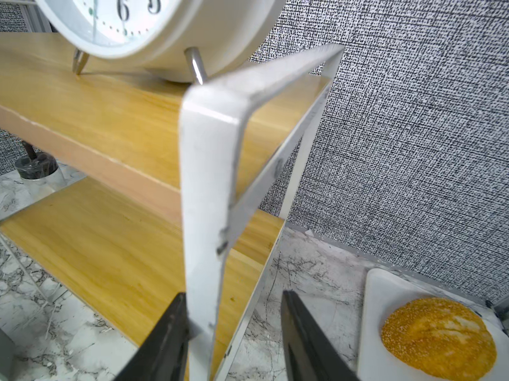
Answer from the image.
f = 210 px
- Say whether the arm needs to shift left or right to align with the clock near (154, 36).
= left
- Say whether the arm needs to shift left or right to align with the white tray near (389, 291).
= right
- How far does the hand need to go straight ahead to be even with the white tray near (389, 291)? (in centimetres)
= 21.5
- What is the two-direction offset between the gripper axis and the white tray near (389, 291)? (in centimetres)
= 28.6 to the right, 26.0 down
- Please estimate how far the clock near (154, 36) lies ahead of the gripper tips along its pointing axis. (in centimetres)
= 2.9
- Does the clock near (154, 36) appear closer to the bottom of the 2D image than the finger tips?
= no
